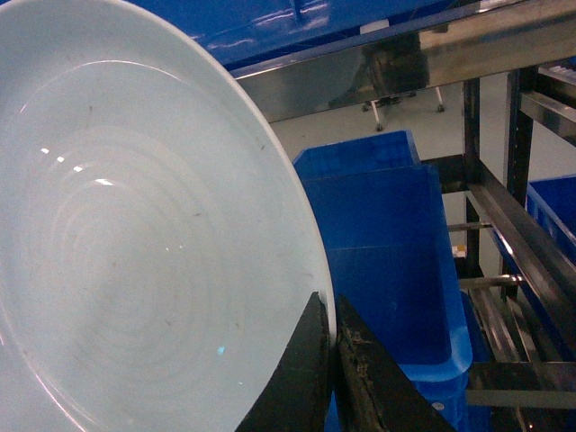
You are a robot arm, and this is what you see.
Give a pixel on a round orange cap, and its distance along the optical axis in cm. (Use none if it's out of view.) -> none
I want the one farther from the camera, the point at 287,66 or the point at 168,27. -> the point at 287,66
How much further from the camera does the point at 341,148 appear to be than the blue tray located at 387,297? (Use none if it's out of view.) -> 52.0 cm
